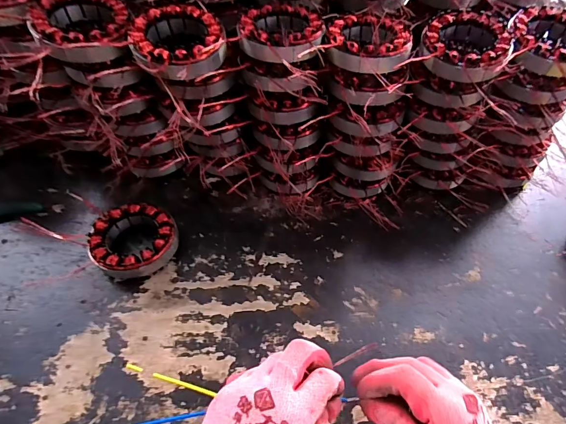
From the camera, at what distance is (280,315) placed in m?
0.38

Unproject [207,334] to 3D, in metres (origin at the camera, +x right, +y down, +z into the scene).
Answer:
(-0.072, 0.125, 0.370)

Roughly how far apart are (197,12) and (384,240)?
0.32 m

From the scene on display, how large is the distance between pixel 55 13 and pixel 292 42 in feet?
0.75

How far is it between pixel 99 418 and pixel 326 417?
20.4 centimetres

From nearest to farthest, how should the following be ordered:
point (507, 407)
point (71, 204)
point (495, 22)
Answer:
point (507, 407)
point (495, 22)
point (71, 204)

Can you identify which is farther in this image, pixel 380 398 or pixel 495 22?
pixel 495 22

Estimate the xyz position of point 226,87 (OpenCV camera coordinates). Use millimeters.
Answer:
(-56, -132, 400)

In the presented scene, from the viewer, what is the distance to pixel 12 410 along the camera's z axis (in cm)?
33.7

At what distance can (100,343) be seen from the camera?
372mm

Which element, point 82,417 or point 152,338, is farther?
point 152,338

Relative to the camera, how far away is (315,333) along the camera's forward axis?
36.2 centimetres

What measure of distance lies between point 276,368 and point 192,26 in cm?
33.9

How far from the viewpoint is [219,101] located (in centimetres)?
41.0

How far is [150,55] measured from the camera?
350 mm

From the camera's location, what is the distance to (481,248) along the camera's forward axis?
414mm

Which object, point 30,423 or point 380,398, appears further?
point 30,423

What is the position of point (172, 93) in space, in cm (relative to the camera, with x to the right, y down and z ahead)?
(-10.2, -11.3, 37.0)

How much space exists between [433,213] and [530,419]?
24.5 cm

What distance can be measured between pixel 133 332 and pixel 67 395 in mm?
70

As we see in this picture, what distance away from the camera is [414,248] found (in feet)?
1.37

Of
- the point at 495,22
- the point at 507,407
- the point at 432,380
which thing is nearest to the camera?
the point at 432,380

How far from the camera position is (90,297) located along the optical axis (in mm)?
404
